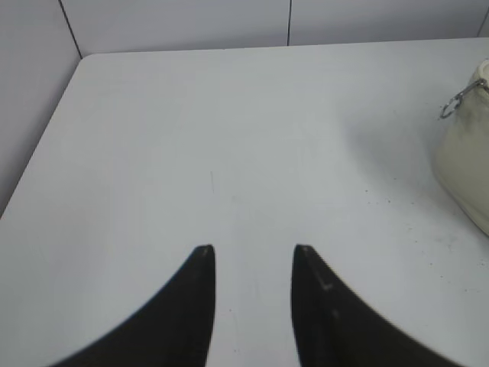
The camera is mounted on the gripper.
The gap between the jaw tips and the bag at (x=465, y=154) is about 36.6 cm.
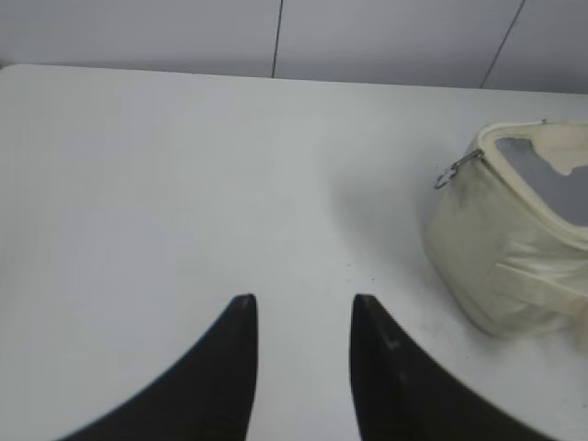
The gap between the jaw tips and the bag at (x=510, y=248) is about 30.9 cm.
